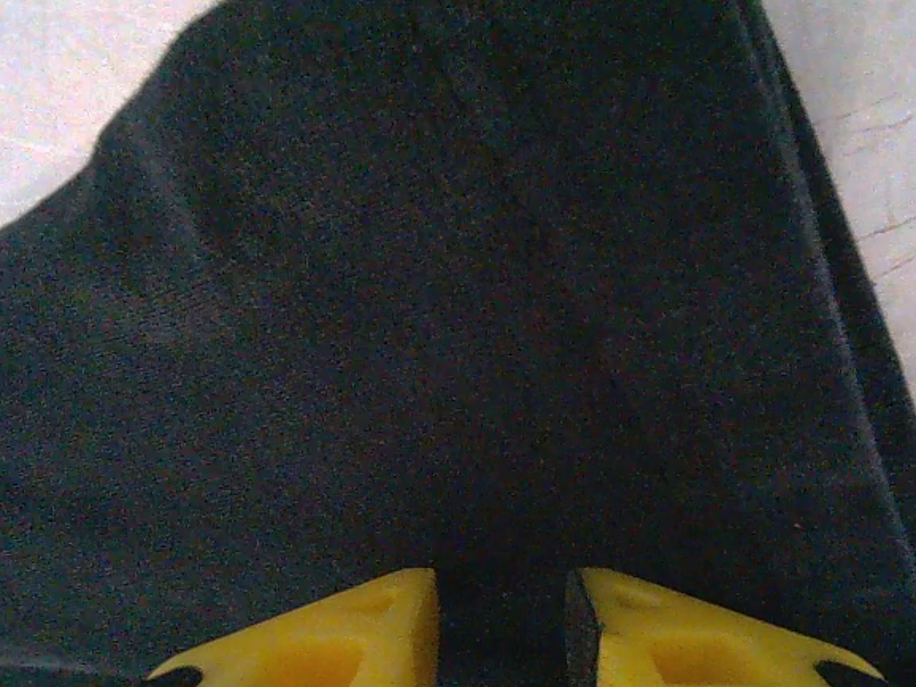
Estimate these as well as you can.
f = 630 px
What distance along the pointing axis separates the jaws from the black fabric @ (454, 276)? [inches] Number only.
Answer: 0.4
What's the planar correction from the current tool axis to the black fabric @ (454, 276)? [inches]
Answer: left: 0.3; up: 1.8
